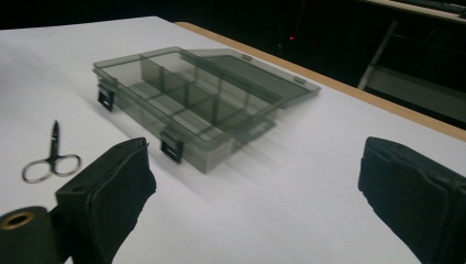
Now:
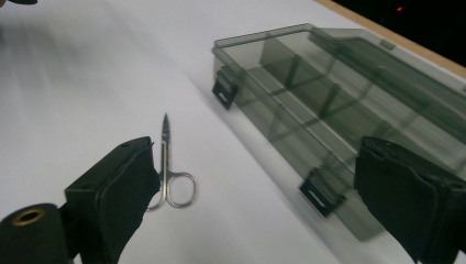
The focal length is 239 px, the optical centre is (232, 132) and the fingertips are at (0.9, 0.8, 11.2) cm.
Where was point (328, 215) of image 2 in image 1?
[180, 161]
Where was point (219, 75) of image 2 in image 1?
[100, 87]
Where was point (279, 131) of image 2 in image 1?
[151, 120]
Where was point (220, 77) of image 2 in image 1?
[100, 88]
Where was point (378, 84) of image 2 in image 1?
[226, 79]
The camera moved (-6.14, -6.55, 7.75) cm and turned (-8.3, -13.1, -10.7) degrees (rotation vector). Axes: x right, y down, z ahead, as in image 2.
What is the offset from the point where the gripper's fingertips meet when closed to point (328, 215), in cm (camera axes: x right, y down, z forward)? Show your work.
In image 1: (180, 161)
Lens distortion: small
Corrected for the turn = (180, 161) rotated by (8.3, 13.1, 10.7) degrees = (234, 121)
Disparity in x = 234 - 328 = -94 px
Pixels from centre = 234 - 232 = 2 px
Depth = (focal length * move right - pixels from centre * move ahead) / disparity = (239 * (-6.14) - 2 * 7.75) / (-94) = (-1467.46 - 15.5) / (-94) = -1482.96 / (-94) = 15.8 cm
Right of the camera = (x - centre x) * depth / focal length = (328 - 232) * 15.8 / 239 = 6.3 cm
Down from the camera = (y - centre y) * depth / focal length = (215 - 132) * 15.8 / 239 = 5.5 cm
Offset = (right, down, depth) - fingertips = (6.3, 5.5, 15.8) - (0.9, 0.8, 11.2) = (5.4, 4.7, 4.6) cm
If I closed now, would that point be between the fingertips? no
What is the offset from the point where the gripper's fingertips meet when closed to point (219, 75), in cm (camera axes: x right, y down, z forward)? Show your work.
In image 1: (100, 87)
Lens distortion: small
Corrected for the turn = (100, 87) rotated by (8.3, 13.1, 10.7) degrees = (173, 38)
Disparity in x = 173 - 219 = -46 px
Pixels from centre = 173 - 232 = -59 px
Depth = (focal length * move right - pixels from centre * move ahead) / disparity = (239 * (-6.14) - (-59) * 7.75) / (-46) = (-1467.46 - (-457.25)) / (-46) = -1010.21 / (-46) = 22.0 cm
Right of the camera = (x - centre x) * depth / focal length = (219 - 232) * 22.0 / 239 = -1.2 cm
Down from the camera = (y - centre y) * depth / focal length = (75 - 132) * 22.0 / 239 = -5.2 cm
Offset = (right, down, depth) - fingertips = (-1.2, -5.2, 22.0) - (0.9, 0.8, 11.2) = (-2.1, -6.0, 10.8) cm
If I closed now, would that point be between the fingertips? no
